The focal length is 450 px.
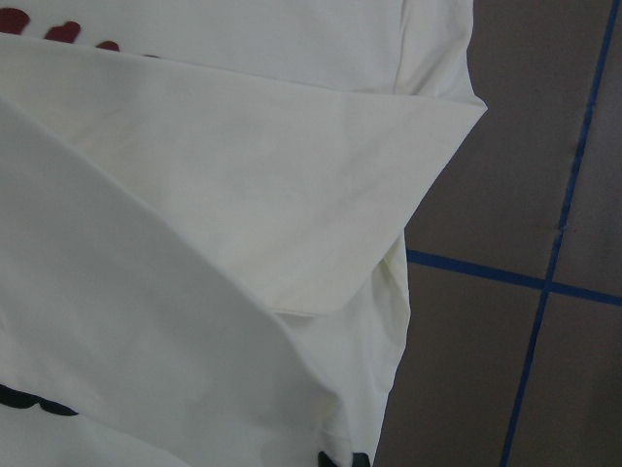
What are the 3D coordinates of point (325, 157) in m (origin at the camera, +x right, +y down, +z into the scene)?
(0.009, -0.053, 0.304)

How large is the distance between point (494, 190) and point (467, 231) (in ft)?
0.142

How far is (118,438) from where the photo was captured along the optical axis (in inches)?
10.35

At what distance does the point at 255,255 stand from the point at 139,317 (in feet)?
0.347

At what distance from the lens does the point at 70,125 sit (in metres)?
0.236

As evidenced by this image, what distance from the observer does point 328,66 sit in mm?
298

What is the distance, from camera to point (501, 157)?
381 mm

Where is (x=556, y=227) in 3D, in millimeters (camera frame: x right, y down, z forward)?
(230, -8, 424)

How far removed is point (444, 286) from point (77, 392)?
0.274 m

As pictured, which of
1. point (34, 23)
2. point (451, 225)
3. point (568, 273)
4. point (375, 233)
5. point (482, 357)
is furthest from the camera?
point (568, 273)

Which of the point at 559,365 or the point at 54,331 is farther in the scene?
the point at 559,365

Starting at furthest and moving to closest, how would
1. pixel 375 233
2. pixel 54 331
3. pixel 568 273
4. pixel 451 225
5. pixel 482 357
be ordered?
1. pixel 568 273
2. pixel 482 357
3. pixel 451 225
4. pixel 375 233
5. pixel 54 331

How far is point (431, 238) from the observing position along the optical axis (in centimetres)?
35.7

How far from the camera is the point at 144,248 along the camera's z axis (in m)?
0.187

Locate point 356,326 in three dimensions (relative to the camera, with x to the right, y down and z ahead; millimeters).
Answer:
(32, 65, 327)

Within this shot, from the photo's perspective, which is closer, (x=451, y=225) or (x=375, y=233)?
(x=375, y=233)

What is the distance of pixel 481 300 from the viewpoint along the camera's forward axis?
1.280 feet

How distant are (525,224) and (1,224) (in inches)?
15.21

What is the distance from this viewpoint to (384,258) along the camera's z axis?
31.8 centimetres

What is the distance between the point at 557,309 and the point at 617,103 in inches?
8.38

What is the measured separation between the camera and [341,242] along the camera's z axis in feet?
0.999

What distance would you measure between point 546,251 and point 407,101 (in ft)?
0.699

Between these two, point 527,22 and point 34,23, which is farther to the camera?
point 527,22
